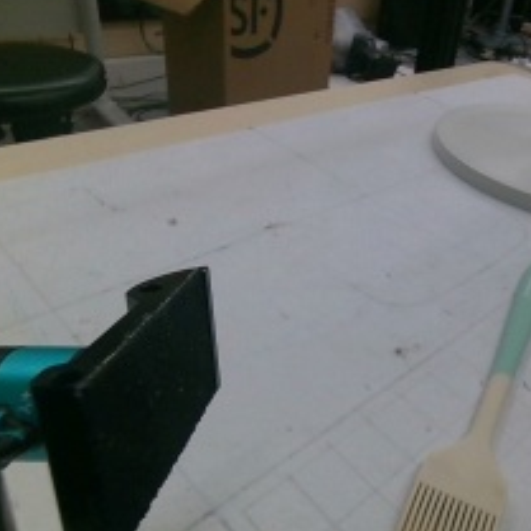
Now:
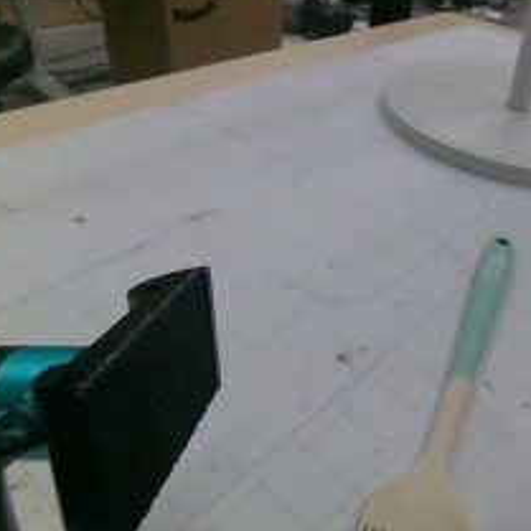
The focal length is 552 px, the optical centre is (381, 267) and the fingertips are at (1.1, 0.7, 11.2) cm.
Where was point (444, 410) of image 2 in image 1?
[487, 400]
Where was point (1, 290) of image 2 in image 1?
[111, 274]
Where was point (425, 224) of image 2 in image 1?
[472, 247]
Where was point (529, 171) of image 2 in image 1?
out of view
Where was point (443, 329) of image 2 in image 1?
[487, 335]
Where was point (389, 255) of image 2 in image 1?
[440, 270]
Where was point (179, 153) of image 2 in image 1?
[254, 172]
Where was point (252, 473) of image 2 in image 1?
[323, 437]
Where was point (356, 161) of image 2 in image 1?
[411, 189]
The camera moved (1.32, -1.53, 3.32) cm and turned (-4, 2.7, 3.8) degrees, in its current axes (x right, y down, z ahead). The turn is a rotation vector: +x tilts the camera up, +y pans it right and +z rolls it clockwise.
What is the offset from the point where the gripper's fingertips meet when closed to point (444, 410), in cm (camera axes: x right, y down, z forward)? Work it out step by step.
Same point in image 1: (487, 400)
Lens distortion: small
Corrected for the turn = (487, 400) rotated by (4, -2.7, -3.8) degrees = (466, 353)
Shift in y = 353 − 410 = -57 px
Pixels from centre = 353 − 267 = 86 px
Depth = (focal length × move down − pixels from centre × move ahead) / shift = (552 × (-1.53) − 86 × 3.32) / (-57) = (-844.56 − 285.52) / (-57) = -1130.08 / (-57) = 19.8 cm
Right of the camera = (x − centre x) × depth / focal length = (444 − 381) × 19.8 / 552 = 2.3 cm
Down from the camera = (y − centre y) × depth / focal length = (410 − 267) × 19.8 / 552 = 5.1 cm
Offset = (right, down, depth) − fingertips = (2.3, 5.1, 19.8) − (1.1, 0.7, 11.2) = (1.2, 4.4, 8.6) cm
If I closed now, would that point be between the fingertips? no
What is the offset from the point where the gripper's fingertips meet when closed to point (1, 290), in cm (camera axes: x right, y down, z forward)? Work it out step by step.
Same point in image 1: (111, 274)
Lens distortion: small
Corrected for the turn = (111, 274) rotated by (4, -2.7, -3.8) degrees = (78, 254)
Shift in x = 78 − 1 = 77 px
Pixels from centre = 78 − 381 = -303 px
Depth = (focal length × move right − pixels from centre × move ahead) / shift = (552 × 1.32 − (-303) × 3.32) / 77 = (728.64 − (-1005.96)) / 77 = 1734.6 / 77 = 22.5 cm
Right of the camera ≈ -15.6 cm
Down from the camera ≈ 1.0 cm
Offset = (right, down, depth) − fingertips = (-15.6, 1.0, 22.5) − (1.1, 0.7, 11.2) = (-16.7, 0.3, 11.3) cm
If I closed now, would that point be between the fingertips? no
